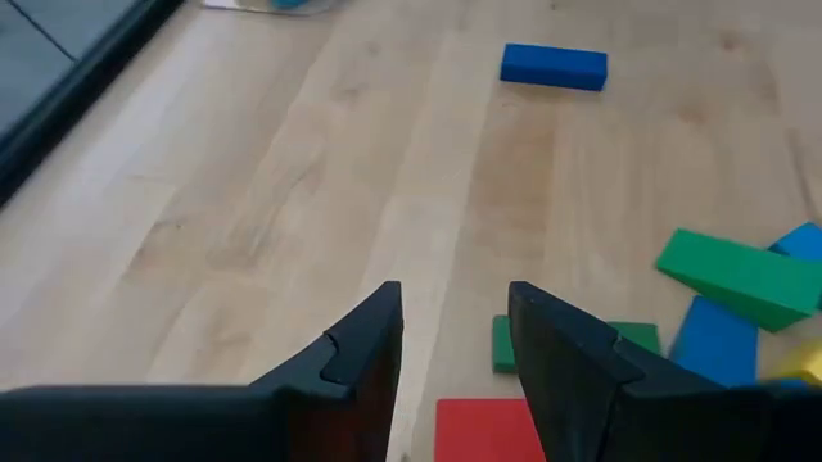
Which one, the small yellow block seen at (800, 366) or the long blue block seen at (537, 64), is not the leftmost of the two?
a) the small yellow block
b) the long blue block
a) the small yellow block
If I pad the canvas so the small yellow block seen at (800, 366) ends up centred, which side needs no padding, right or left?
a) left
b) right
a) left
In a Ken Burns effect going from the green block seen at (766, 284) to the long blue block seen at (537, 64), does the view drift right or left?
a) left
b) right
a) left
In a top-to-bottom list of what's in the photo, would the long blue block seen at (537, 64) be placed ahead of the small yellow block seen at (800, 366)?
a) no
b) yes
b) yes
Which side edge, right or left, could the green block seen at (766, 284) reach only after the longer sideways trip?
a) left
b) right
a) left
